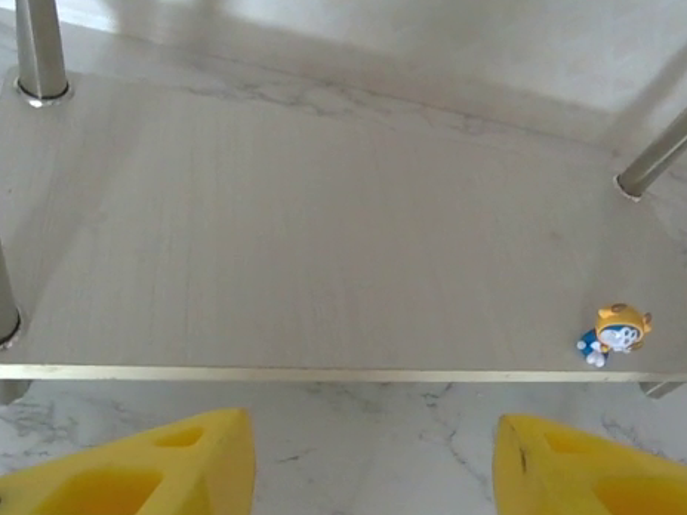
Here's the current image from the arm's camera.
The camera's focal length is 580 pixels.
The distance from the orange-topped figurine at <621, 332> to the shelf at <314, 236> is 195 mm.
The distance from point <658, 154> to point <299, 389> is 351 mm.
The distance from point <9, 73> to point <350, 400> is 286 mm.
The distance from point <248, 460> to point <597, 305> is 366 mm.
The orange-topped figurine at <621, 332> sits 343 mm from the camera.
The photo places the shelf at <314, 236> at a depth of 354 mm.
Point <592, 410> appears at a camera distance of 430 mm.
